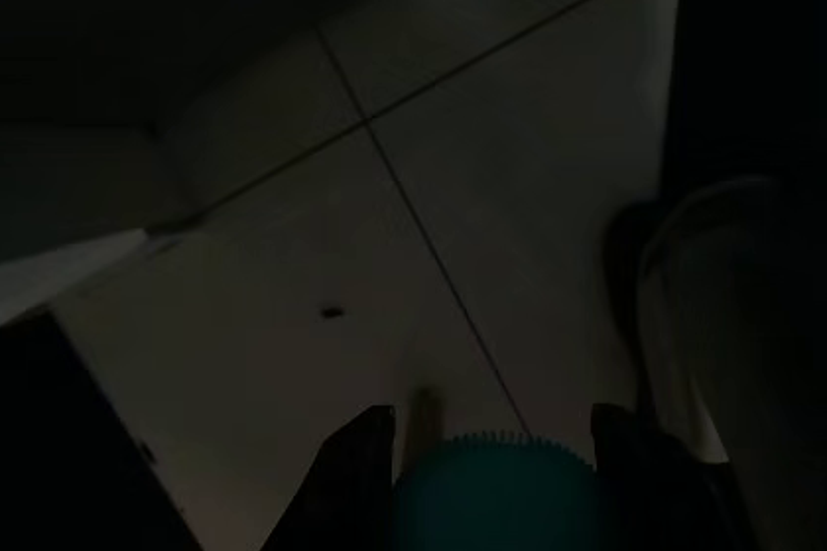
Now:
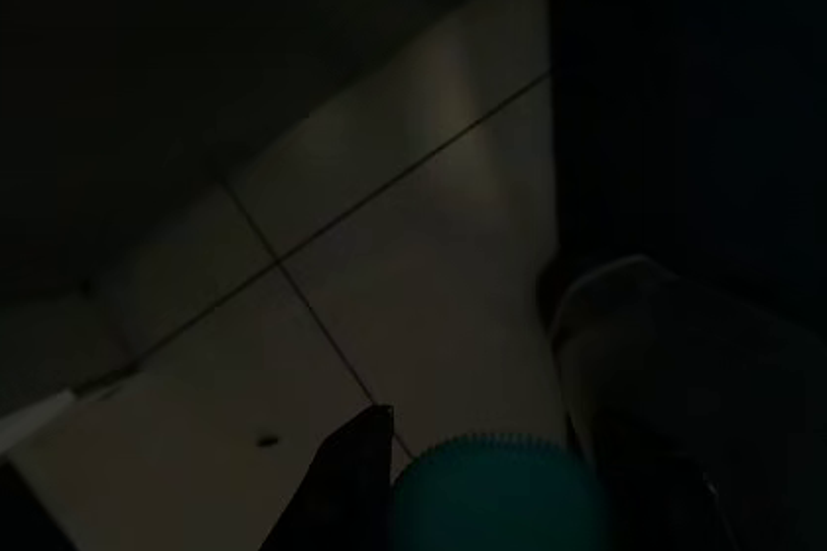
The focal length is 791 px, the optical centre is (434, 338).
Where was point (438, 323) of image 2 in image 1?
[527, 205]
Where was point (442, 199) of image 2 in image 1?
[548, 72]
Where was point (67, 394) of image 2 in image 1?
[137, 234]
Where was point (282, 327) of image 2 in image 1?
[361, 193]
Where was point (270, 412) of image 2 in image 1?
[338, 283]
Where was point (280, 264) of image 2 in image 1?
[368, 125]
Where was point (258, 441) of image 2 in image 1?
[323, 312]
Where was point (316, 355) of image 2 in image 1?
[394, 226]
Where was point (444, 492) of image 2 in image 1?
on the gripper
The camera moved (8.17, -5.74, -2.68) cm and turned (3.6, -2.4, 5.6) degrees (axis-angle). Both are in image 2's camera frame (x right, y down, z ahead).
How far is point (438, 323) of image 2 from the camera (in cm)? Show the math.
In image 1: (527, 205)
Lens distortion: small
With the camera's turn undone = (527, 205) rotated by (-3.6, 2.4, -5.6) degrees = (549, 245)
Disparity in x = 549 - 438 = 111 px
Pixels from centre = 549 - 434 = 115 px
Depth = (focal length * move right - pixels from centre * move ahead) / disparity = (791 * 8.17 - 115 * (-2.68)) / 111 = (6462.47 - (-308.2)) / 111 = 6770.67 / 111 = 61.0 cm
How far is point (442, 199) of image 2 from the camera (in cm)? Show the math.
In image 1: (548, 72)
Lens distortion: small
With the camera's turn undone = (548, 72) rotated by (-3.6, 2.4, -5.6) degrees = (556, 113)
Disparity in x = 556 - 442 = 114 px
Pixels from centre = 556 - 434 = 122 px
Depth = (focal length * move right - pixels from centre * move ahead) / disparity = (791 * 8.17 - 122 * (-2.68)) / 114 = (6462.47 - (-326.96)) / 114 = 6789.43 / 114 = 59.6 cm
